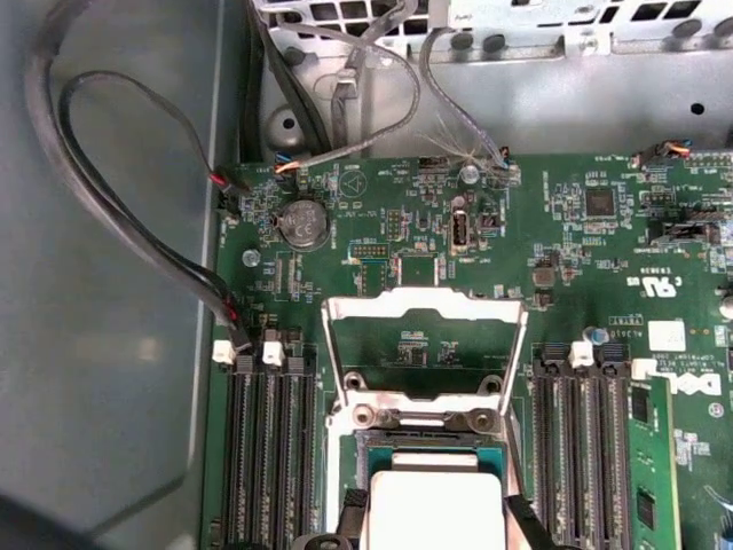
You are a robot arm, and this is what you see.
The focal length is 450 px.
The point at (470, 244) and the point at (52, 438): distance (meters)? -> about 0.15 metres
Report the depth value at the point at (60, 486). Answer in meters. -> about 0.12 metres
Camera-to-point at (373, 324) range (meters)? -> about 0.19 metres
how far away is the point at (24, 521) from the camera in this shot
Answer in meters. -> about 0.11 metres
